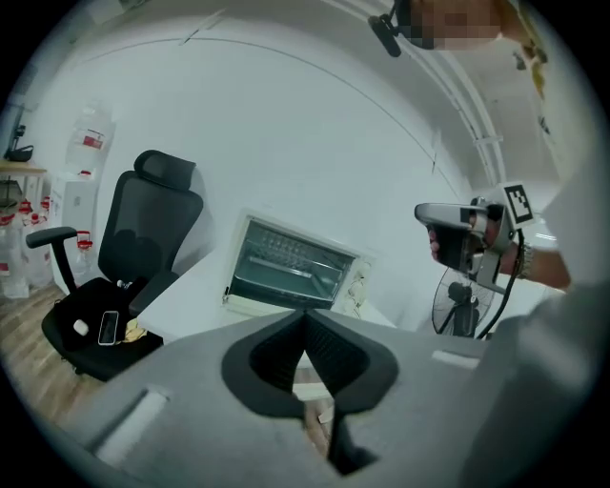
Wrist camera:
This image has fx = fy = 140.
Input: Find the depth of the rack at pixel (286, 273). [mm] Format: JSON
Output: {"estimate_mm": 575}
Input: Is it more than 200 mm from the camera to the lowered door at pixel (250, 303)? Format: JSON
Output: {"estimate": true}
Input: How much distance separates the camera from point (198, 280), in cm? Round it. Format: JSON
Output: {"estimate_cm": 38}
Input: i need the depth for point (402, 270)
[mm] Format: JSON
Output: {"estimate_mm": 1140}
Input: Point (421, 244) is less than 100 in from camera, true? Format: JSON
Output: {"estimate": true}
